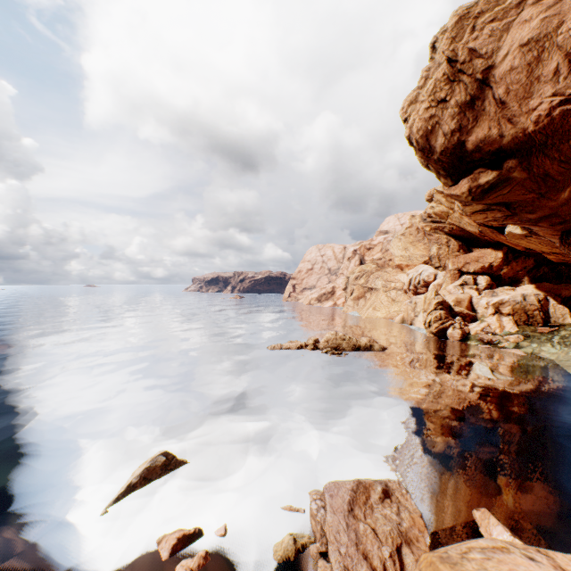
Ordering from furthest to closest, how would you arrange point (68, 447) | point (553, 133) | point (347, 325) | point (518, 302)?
point (347, 325) → point (518, 302) → point (553, 133) → point (68, 447)

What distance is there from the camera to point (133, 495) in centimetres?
1366

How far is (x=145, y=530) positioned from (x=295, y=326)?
49969 millimetres

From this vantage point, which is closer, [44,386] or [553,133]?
[553,133]

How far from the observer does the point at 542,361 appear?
117 ft

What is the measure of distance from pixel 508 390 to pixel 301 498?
23946 mm

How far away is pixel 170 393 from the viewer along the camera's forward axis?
25.8 metres

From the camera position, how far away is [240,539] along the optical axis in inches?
447

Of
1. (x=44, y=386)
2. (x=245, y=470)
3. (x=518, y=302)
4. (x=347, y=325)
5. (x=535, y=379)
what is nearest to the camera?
(x=245, y=470)

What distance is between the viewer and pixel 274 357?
37688mm

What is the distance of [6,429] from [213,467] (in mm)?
15616

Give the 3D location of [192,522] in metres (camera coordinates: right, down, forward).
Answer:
(-3.96, 10.05, 12.12)

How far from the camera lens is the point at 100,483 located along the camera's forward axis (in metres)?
14.5

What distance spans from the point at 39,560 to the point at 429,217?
7753 centimetres

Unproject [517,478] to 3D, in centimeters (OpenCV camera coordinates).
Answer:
(1206, 1006, 1488)

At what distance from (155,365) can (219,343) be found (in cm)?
1263

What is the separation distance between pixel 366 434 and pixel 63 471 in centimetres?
1773

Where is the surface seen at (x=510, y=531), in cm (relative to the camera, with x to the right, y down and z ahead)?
(875, 955, 1109)

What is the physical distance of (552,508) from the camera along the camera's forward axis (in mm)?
12922

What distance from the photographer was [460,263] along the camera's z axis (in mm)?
57031

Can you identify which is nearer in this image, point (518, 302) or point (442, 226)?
point (518, 302)

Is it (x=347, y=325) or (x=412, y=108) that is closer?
(x=412, y=108)

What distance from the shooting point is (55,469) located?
15.5m
